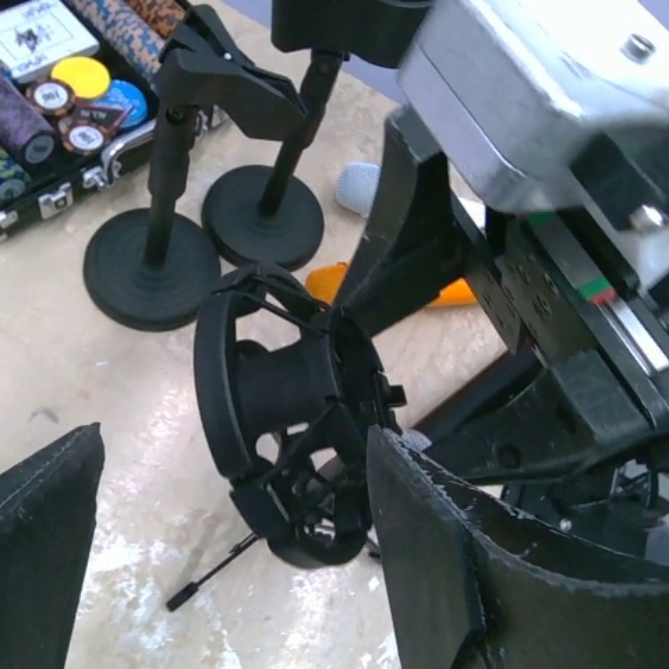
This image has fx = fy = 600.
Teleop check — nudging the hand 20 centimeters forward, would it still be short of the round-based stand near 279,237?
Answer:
Yes.
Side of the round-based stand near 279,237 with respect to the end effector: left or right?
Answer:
It's right for the round-based stand near 279,237.
